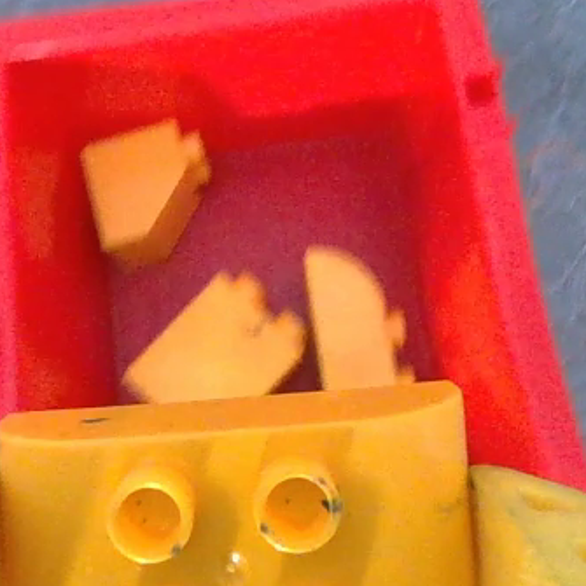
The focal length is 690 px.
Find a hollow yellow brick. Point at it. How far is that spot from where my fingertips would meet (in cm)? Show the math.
Where the fingertips would meet: at (249, 501), depth: about 9.3 cm
Hollow yellow brick: at (147, 172), depth: about 19.8 cm
Forward = object depth - fingertip depth = 19.8 - 9.3 = 10.5 cm
Right of the fingertips: about -2.9 cm
Down from the fingertips: about -5.6 cm
Distance = sqrt(forward^2 + right^2 + down^2) = sqrt(10.5^2 + (-2.9)^2 + (-5.6)^2) = 12.2 cm
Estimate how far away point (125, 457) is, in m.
0.08
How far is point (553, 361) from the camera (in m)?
0.14
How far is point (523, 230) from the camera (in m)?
0.14
